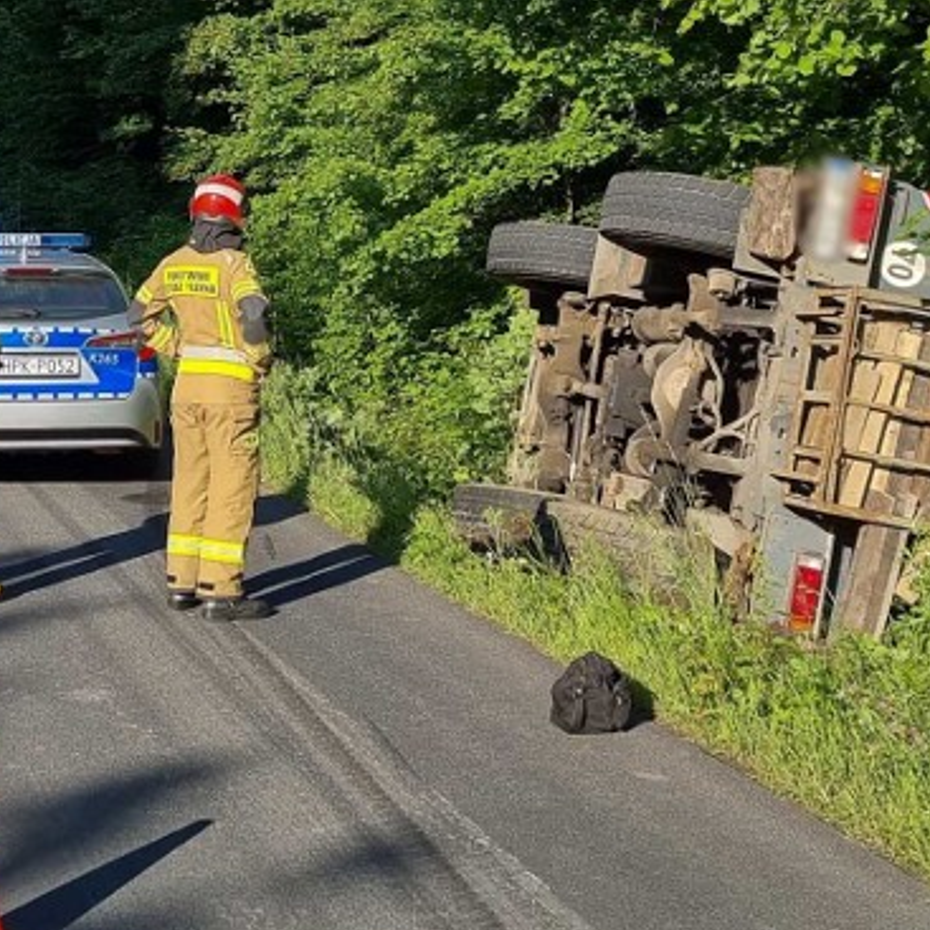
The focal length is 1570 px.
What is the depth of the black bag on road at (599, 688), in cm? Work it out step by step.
Edge pixels: (549, 696), (649, 697)
Real size ≈ 36.9 cm
Size in pixels = √((649 - 549)² + (697 - 696)²) = 100 px
Depth = focal length × real size / size in pixels = 1570 × 36.9 / 100 = 579.3 cm
